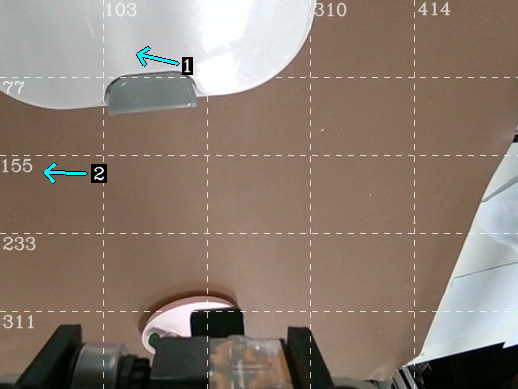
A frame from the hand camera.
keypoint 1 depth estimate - 31.3 cm
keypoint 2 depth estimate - 54.6 cm
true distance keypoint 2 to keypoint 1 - 30.0 cm
